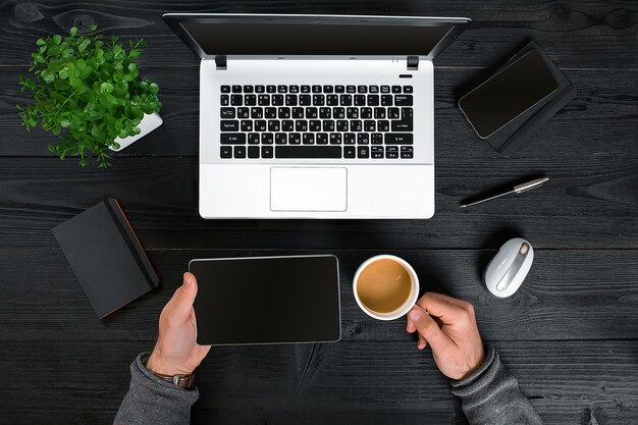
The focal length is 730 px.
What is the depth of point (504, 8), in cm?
105.8
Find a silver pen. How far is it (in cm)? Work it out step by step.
Pixel: (513, 191)
Edge pixels: (461, 207), (548, 178)
Size in the image = sqrt((548 - 461)**2 + (207 - 178)**2) = 92 px
True size ~ 13.0 cm
Depth = focal length * true size / size in the image = 730 * 13.0 / 92 = 103.2 cm
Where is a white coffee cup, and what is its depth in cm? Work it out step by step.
Pixel: (408, 301)
Edge pixels: (366, 260), (407, 313)
Size in the image = sqrt((407 - 366)**2 + (313 - 260)**2) = 67 px
True size ~ 8.8 cm
Depth = focal length * true size / size in the image = 730 * 8.8 / 67 = 95.9 cm
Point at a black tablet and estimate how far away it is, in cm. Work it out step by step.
Pixel: (266, 300)
Edge pixels: (195, 300), (337, 300)
Size in the image = 337 - 195 = 142 px
True size ~ 19.4 cm
Depth = focal length * true size / size in the image = 730 * 19.4 / 142 = 99.7 cm
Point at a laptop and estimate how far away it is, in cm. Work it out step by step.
Pixel: (316, 114)
Edge pixels: (200, 108), (432, 120)
Size in the image = sqrt((432 - 200)**2 + (120 - 108)**2) = 232 px
True size ~ 32.2 cm
Depth = focal length * true size / size in the image = 730 * 32.2 / 232 = 101.3 cm
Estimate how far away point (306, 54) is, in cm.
100.3
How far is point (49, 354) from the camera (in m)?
1.050
